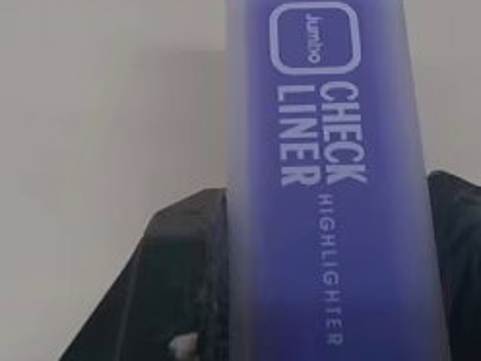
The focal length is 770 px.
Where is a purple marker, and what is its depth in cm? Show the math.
Pixel: (326, 183)
Edge pixels: (228, 197), (426, 196)
Span in pixels = sqrt((426 - 228)^2 + (197 - 196)^2) = 198 px
Real span: about 2.3 cm
Depth = focal length * real span / span in pixels = 770 * 2.3 / 198 = 8.9 cm
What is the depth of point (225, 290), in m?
0.084
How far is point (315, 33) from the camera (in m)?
0.102
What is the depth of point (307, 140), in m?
0.093
